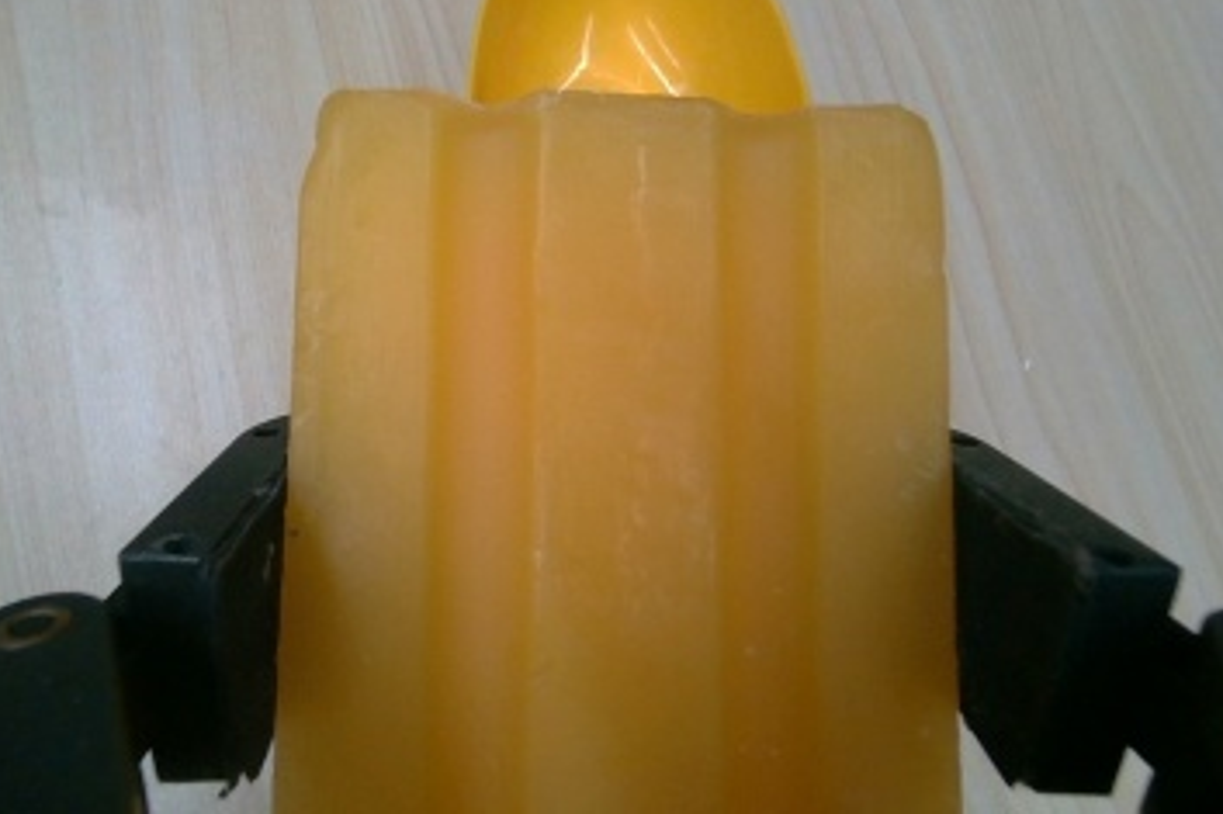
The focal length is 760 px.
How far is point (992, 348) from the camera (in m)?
0.223
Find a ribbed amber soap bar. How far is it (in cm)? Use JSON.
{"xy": [618, 452], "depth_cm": 7.2}
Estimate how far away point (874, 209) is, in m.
0.077
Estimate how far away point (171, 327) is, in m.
0.203
